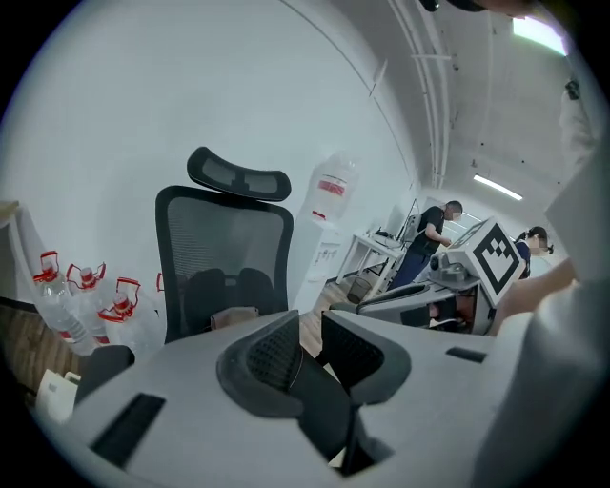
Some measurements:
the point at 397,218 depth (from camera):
2865 mm
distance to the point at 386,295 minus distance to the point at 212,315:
-216 mm
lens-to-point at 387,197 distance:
2045 mm
